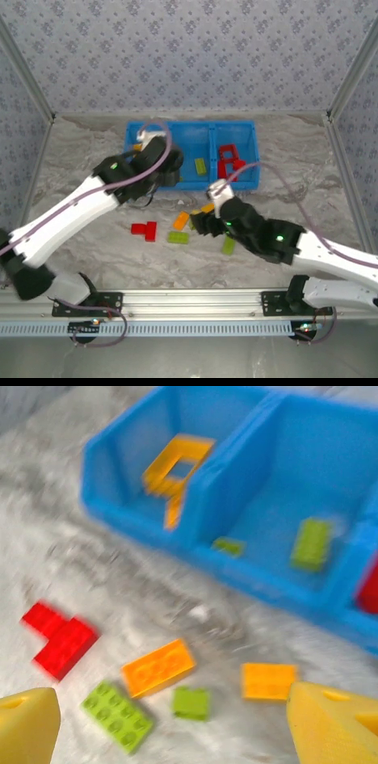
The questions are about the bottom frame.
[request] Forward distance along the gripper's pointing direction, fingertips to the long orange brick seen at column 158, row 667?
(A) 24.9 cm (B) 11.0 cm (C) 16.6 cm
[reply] C
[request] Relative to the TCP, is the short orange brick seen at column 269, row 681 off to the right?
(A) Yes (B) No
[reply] A
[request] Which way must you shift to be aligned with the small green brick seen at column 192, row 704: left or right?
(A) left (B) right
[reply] B
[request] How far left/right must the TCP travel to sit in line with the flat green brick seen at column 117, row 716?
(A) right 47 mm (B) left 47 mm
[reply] B
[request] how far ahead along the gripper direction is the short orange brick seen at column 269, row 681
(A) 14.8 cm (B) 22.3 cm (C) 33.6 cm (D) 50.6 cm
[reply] A
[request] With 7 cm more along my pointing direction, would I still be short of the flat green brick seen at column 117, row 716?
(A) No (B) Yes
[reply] B
